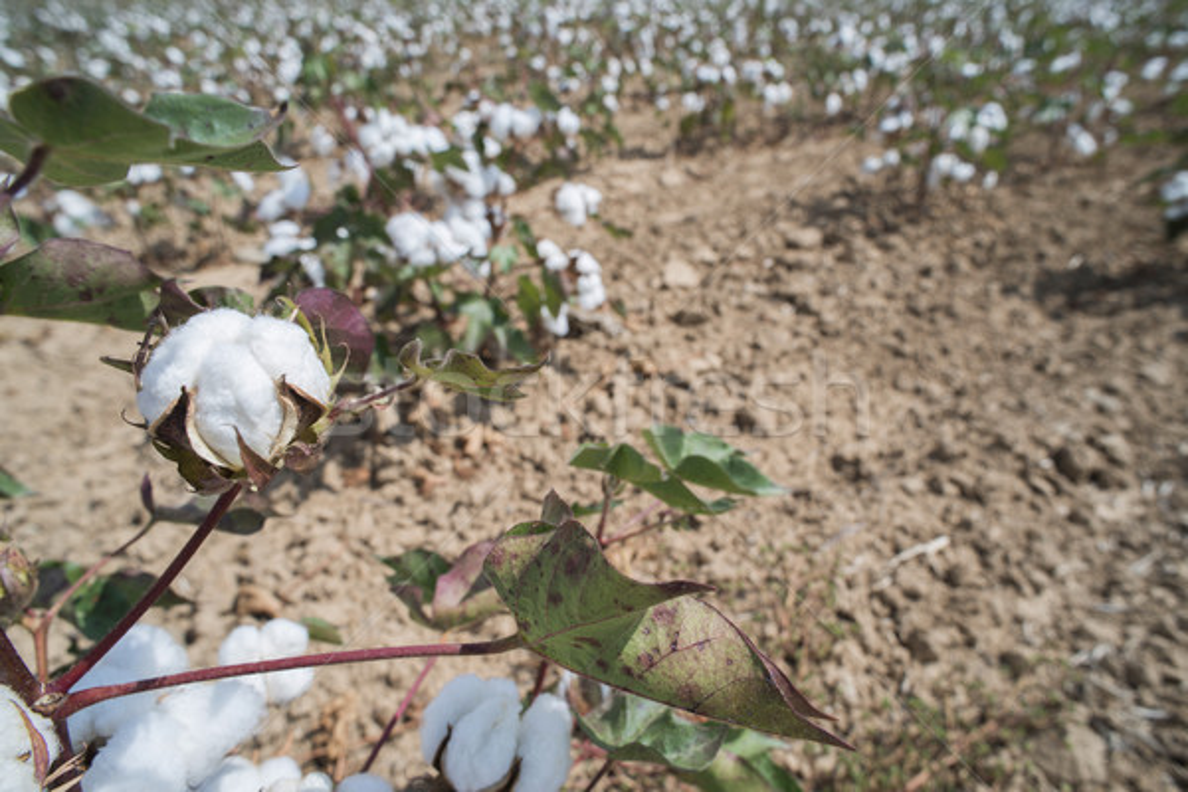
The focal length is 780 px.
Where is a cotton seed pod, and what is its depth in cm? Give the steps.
Location: (234, 396)
Edge pixels: (137, 402), (331, 393)
Size in the image = sqrt((331 - 137)^2 + (402 - 393)^2) = 194 px
True size: about 4.7 cm
Depth = focal length * true size / size in the image = 780 * 4.7 / 194 = 18.9 cm
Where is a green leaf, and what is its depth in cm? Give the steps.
Location: (640, 632)
Edge pixels: (490, 553), (842, 743)
Size in the image = sqrt((842 - 490)^2 + (743 - 553)^2) = 400 px
True size: about 10.0 cm
Depth = focal length * true size / size in the image = 780 * 10.0 / 400 = 19.5 cm
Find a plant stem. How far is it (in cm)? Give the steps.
Location: (282, 666)
Edge pixels: (52, 709), (519, 638)
Size in the image = sqrt((519 - 52)^2 + (709 - 638)^2) = 472 px
True size: about 12.9 cm
Depth = focal length * true size / size in the image = 780 * 12.9 / 472 = 21.3 cm
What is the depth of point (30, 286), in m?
0.23
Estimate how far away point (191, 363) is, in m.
0.19
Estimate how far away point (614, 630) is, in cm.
20.0
